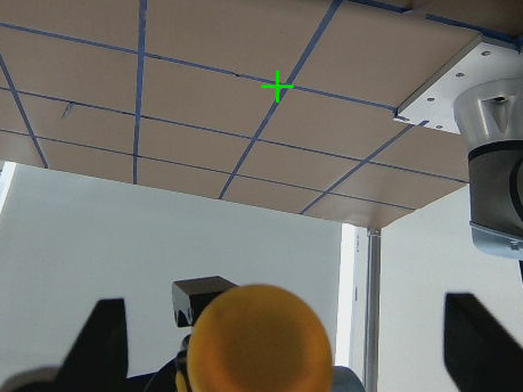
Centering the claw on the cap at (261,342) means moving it 6 millimetres left and 16 millimetres down.
